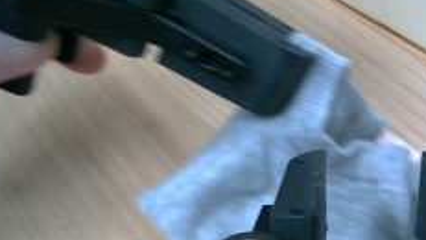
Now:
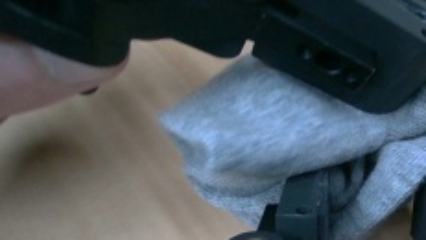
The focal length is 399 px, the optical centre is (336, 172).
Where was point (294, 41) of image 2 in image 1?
moved
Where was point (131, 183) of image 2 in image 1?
[103, 227]
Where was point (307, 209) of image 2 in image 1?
on the gripper
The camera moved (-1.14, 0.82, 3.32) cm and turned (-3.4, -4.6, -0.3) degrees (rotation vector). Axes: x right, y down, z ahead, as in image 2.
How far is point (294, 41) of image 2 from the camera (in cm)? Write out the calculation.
In image 1: it moved, so can't triangulate
Estimated depth ≈ 8.4 cm
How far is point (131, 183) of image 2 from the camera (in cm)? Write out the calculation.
In image 1: (103, 227)
Lens distortion: small
With the camera's turn undone = (103, 227) rotated by (3.4, 4.6, 0.3) degrees = (145, 200)
Parallax in y = 200 - 183 = 17 px
Pixels from centre = 200 - 172 = 28 px
Depth = (focal length * move down - pixels from centre * move ahead) / parallax = (399 * 0.82 - 28 * 3.32) / 17 = (327.18 - 92.96) / 17 = 234.22 / 17 = 13.8 cm
